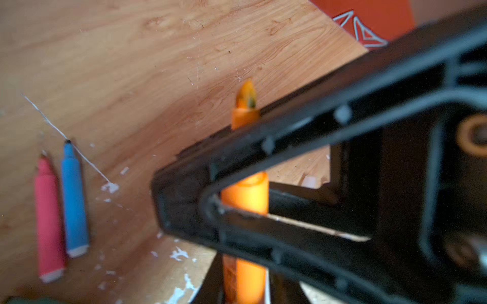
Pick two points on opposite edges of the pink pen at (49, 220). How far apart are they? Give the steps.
True span ≈ 12.0 cm
Edges: (46, 157), (52, 280)
Span in pixels = √((52 − 46)² + (280 − 157)²) = 123 px
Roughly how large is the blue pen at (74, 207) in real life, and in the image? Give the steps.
True span ≈ 12.1 cm
Edges: (70, 141), (78, 256)
Span in pixels = √((78 − 70)² + (256 − 141)²) = 115 px
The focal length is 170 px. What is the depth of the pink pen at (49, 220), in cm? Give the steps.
Distance = focal length × true span / span in pixels = 170 × 12.0 / 123 = 16.6 cm
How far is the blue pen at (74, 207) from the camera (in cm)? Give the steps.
Distance = focal length × true span / span in pixels = 170 × 12.1 / 115 = 17.9 cm
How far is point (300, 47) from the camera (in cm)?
35.8
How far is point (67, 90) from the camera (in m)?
0.234
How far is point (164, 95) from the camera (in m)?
0.259
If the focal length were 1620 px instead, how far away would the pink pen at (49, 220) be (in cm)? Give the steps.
Distance = focal length × true span / span in pixels = 1620 × 12.0 / 123 = 158.0 cm
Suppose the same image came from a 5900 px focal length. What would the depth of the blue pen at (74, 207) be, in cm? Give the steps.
Distance = focal length × true span / span in pixels = 5900 × 12.1 / 115 = 620.8 cm
